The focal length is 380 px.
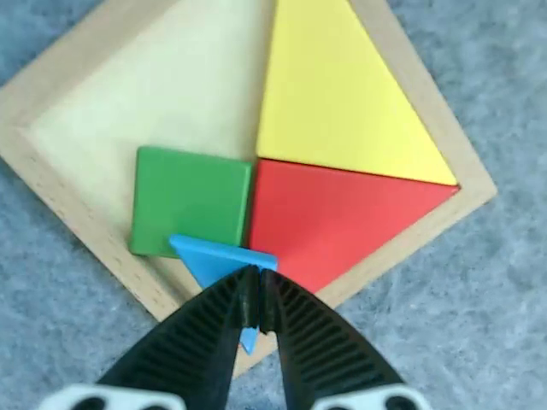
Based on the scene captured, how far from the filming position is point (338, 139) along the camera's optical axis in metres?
0.13

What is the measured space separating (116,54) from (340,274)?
0.10m

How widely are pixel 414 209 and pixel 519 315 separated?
7.0 centimetres

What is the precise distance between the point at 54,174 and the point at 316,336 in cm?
9.7

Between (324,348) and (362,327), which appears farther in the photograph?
(362,327)

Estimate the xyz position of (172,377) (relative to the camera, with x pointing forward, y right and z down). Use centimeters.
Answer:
(8.1, -2.3, 3.6)

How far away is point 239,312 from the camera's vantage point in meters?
0.11

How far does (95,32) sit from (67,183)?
0.158 feet

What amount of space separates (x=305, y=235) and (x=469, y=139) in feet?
0.23

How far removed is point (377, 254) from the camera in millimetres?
138

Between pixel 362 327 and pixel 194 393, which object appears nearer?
pixel 194 393

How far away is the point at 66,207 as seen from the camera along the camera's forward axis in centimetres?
12.7

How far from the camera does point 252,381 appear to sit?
156mm

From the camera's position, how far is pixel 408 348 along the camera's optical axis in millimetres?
157

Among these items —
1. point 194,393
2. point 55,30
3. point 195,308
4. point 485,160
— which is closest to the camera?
point 194,393

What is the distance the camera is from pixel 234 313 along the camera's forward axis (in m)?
0.10

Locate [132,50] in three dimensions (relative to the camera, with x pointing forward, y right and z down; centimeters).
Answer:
(12.4, -4.8, -4.9)

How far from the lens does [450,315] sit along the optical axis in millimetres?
155

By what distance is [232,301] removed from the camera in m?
0.11

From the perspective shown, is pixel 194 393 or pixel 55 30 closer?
pixel 194 393

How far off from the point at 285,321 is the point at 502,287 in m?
0.10

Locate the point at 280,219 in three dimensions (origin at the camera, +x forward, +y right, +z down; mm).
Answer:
(131, -1, 5)

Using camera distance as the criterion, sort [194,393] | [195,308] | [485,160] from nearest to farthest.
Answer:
1. [194,393]
2. [195,308]
3. [485,160]
